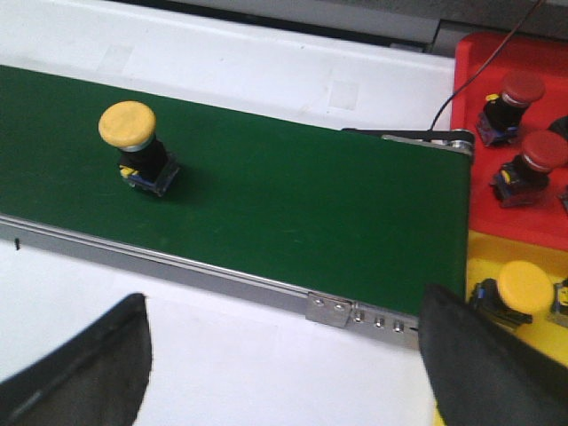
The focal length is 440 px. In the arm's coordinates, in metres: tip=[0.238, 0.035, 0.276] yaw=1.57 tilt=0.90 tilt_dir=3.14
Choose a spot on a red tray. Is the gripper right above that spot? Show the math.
Red tray: at (541, 224)
Spot straight below the gripper: (294, 419)
Offset right in the image ~ 0.235 m
Offset up in the image ~ 0.159 m
Image right, in the arm's axes = (cos(yaw), sin(yaw)) = (cos(1.57), sin(1.57)) = (0.001, 1.000)
Image up, in the arm's axes = (-sin(yaw), cos(yaw)) = (-1.000, 0.001)
Move = offset right * image right + offset up * image up = 0.235 * (0.001, 1.000) + 0.159 * (-1.000, 0.001) = (-0.159, 0.235) m
New position = tip + move = (0.238, 0.035) + (-0.159, 0.235) = (0.079, 0.270) m
Distance to move = sqrt((-0.159)**2 + 0.235**2) = 0.284 m
Lined up (within 0.02 m)? 0.284 >= 0.02, so no
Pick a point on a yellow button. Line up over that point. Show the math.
Yellow button: at (525, 287)
Spot straight below the gripper: (294, 419)
Offset right in the image ~ 0.163 m
Offset up in the image ~ 0.073 m
Image right, in the arm's axes = (cos(yaw), sin(yaw)) = (cos(1.57), sin(1.57)) = (0.001, 1.000)
Image up, in the arm's axes = (-sin(yaw), cos(yaw)) = (-1.000, 0.001)
Move = offset right * image right + offset up * image up = 0.163 * (0.001, 1.000) + 0.073 * (-1.000, 0.001) = (-0.073, 0.163) m
New position = tip + move = (0.238, 0.035) + (-0.073, 0.163) = (0.165, 0.198) m
Distance to move = sqrt((-0.073)**2 + 0.163**2) = 0.179 m
Already lined up (within 0.02 m)? 0.179 >= 0.02, so no
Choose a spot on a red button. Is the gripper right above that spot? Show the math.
Red button: at (524, 86)
Spot straight below the gripper: (294, 419)
Offset right in the image ~ 0.215 m
Offset up in the image ~ 0.259 m
Image right, in the arm's axes = (cos(yaw), sin(yaw)) = (cos(1.57), sin(1.57)) = (0.001, 1.000)
Image up, in the arm's axes = (-sin(yaw), cos(yaw)) = (-1.000, 0.001)
Move = offset right * image right + offset up * image up = 0.215 * (0.001, 1.000) + 0.259 * (-1.000, 0.001) = (-0.259, 0.215) m
New position = tip + move = (0.238, 0.035) + (-0.259, 0.215) = (-0.021, 0.250) m
Distance to move = sqrt((-0.259)**2 + 0.215**2) = 0.337 m
Lined up (within 0.02 m)? 0.337 >= 0.02, so no
